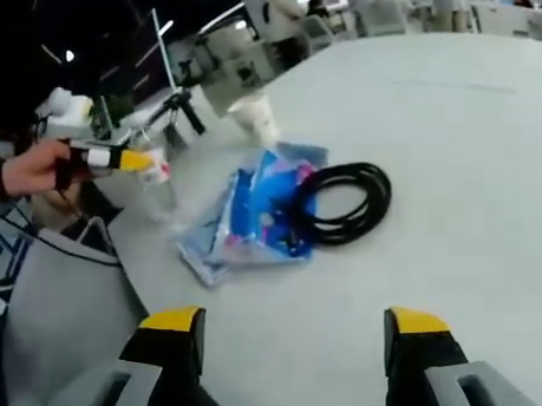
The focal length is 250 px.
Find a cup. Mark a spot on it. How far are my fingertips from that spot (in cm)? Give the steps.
Where the fingertips would meet: pixel (308, 293), depth ≈ 12.8 cm
Cup: pixel (250, 110), depth ≈ 39.9 cm
Ahead = object depth - fingertip depth = 39.9 - 12.8 = 27.1 cm
Right of the fingertips ≈ -7.2 cm
Down from the fingertips ≈ -19.0 cm
Total distance = sqrt(ahead^2 + right^2 + down^2) = sqrt(27.1^2 + (-7.2)^2 + (-19.0)^2) = 33.9 cm
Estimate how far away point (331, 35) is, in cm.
243.7
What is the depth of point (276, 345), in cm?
17.1
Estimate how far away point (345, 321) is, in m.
0.166
